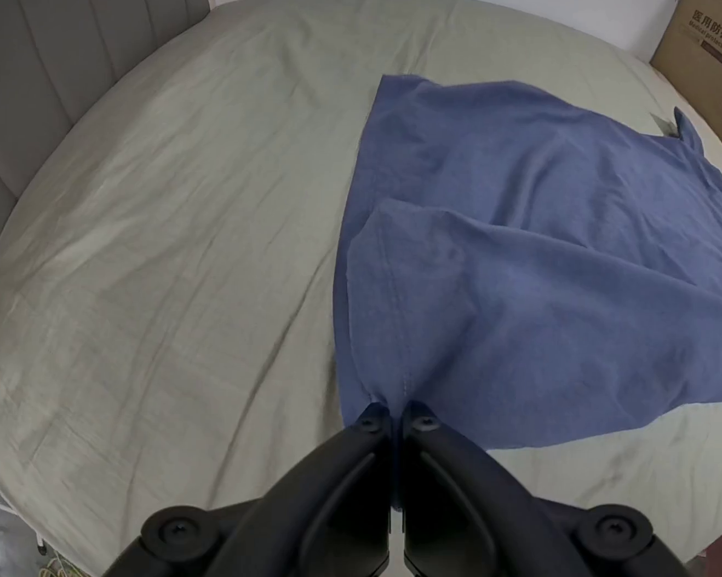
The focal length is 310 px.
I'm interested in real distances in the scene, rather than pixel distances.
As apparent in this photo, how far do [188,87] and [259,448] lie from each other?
1.414ft

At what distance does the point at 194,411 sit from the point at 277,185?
16.7cm

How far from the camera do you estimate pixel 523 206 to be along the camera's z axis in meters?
0.21

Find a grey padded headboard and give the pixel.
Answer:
[9, 94]

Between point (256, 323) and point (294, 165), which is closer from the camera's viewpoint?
point (256, 323)

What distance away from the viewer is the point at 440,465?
2.75 inches

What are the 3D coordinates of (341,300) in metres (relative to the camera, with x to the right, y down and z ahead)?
(-0.012, 0.007, 0.181)

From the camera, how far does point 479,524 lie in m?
0.05

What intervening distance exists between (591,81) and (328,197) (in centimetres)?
52.1

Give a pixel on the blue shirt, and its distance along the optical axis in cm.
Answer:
(523, 263), 17.7 cm

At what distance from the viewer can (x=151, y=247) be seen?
0.670 feet

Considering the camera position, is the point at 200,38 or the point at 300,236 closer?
the point at 300,236

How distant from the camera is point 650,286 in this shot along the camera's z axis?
0.508ft

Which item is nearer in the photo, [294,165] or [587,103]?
[294,165]

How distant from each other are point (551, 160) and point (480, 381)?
0.22 m

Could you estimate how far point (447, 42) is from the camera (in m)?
0.37

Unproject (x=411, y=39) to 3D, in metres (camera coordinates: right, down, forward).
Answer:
(0.066, -0.379, 0.370)

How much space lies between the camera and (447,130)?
0.815 feet

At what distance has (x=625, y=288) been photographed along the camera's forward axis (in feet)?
0.52
